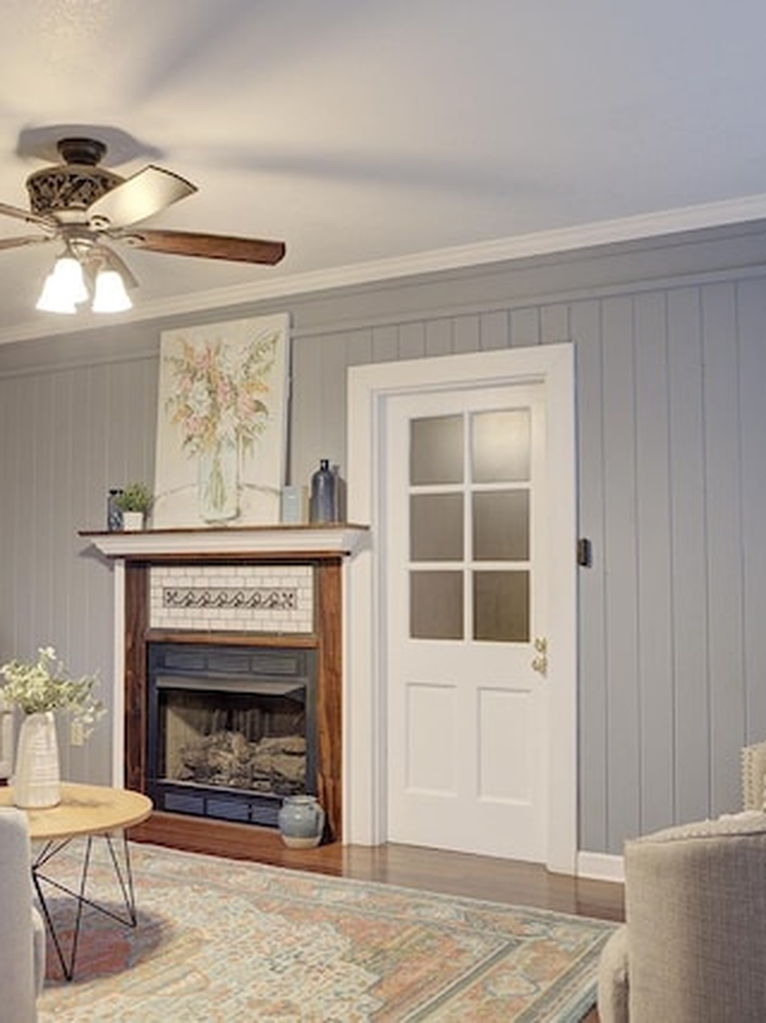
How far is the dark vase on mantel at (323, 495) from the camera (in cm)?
486.7
